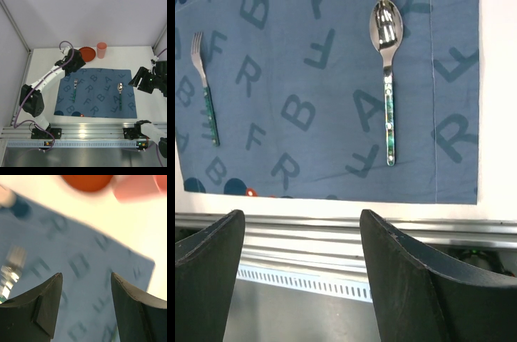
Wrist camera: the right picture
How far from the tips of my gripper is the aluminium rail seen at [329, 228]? ~35.3cm
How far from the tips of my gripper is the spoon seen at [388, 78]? ~29.2cm
